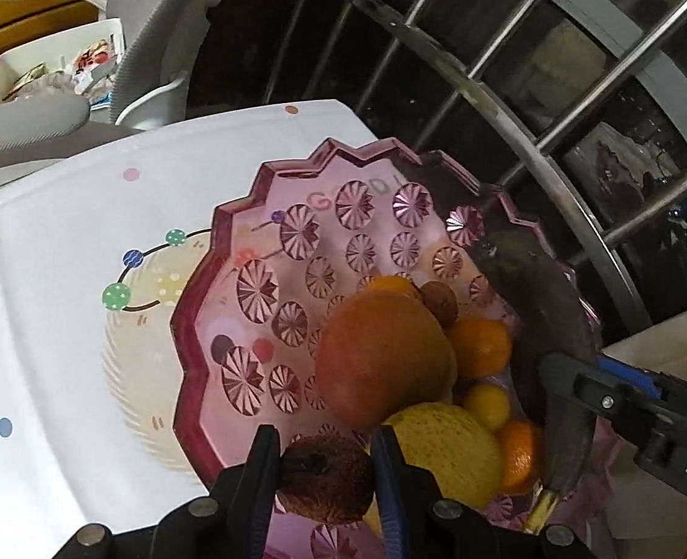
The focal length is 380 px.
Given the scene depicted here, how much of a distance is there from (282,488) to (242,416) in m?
0.043

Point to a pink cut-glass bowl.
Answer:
(260, 221)

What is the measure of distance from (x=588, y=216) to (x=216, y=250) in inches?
14.09

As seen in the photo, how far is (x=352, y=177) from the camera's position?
0.211 metres

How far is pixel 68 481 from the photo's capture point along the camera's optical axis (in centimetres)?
12.7

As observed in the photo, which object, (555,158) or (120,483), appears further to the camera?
(555,158)

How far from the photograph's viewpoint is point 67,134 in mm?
224

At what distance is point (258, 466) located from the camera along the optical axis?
0.087 meters

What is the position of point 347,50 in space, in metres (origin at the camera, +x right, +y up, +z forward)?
(0.012, 0.351, 0.499)

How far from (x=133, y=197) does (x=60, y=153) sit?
107 mm

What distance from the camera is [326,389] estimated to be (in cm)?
16.6

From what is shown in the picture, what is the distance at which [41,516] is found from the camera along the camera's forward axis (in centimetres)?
11.1

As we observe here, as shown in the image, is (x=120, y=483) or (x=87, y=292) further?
(x=87, y=292)

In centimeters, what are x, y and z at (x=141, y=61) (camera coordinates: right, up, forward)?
(-19.2, 23.0, 29.4)

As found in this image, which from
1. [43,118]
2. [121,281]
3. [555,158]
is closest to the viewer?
[121,281]

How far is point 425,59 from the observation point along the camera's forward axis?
1.325 feet

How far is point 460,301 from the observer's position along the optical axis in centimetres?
25.6

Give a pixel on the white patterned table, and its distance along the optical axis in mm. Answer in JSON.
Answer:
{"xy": [15, 270], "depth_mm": 163}

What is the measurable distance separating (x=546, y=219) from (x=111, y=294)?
40.5 cm

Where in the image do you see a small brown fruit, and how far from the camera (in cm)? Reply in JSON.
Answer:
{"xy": [325, 478], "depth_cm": 9.5}
